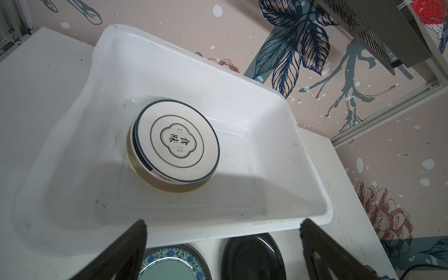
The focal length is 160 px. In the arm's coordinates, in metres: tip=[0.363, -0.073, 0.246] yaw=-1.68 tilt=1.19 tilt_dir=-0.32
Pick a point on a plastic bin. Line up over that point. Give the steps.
Plastic bin: at (184, 80)
Where the gripper would land: (178, 245)
Gap right in the image ≈ -0.027 m (measured in the arm's xy plane; from this camera angle, the point appears right of the landing spot)
Gap up in the image ≈ 0.297 m
Image right, in the arm's axes = (cos(yaw), sin(yaw)) = (cos(-1.68), sin(-1.68)) = (-0.109, -0.994)
Image up, in the arm's axes = (-sin(yaw), cos(yaw)) = (0.994, -0.109)
Move = gap right × image right + gap up × image up = -0.027 × (-0.109, -0.994) + 0.297 × (0.994, -0.109) = (0.298, -0.006) m
Goal = tip + move = (0.363, -0.073) + (0.298, -0.006) = (0.661, -0.079) m
Length of the move = √(0.298² + (-0.006)²) = 0.298 m
Lined up before the move (within 0.02 m)? 0.298 ≥ 0.02, so no
